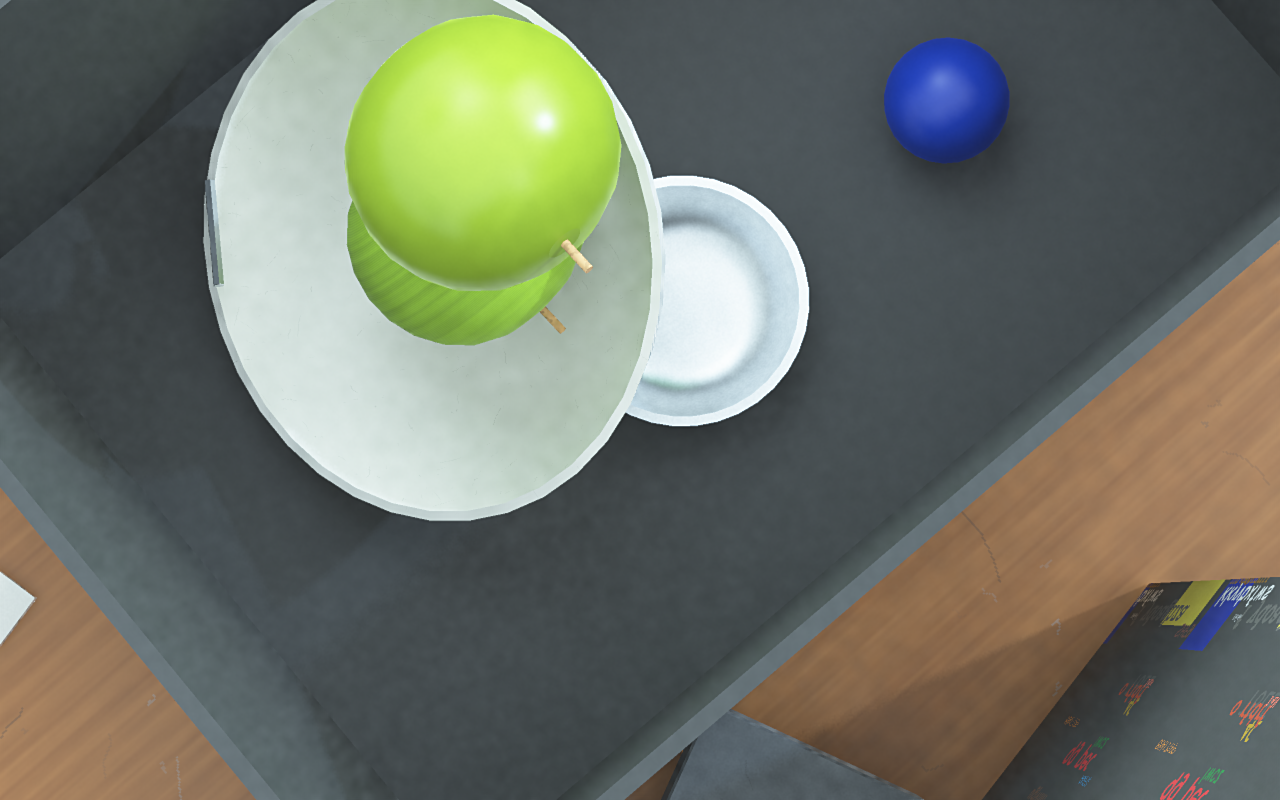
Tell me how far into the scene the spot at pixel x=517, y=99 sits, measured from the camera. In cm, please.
58.0 centimeters.
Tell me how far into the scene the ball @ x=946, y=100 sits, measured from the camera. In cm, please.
71.2 centimeters.
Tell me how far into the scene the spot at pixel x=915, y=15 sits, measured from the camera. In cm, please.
75.4 centimeters.
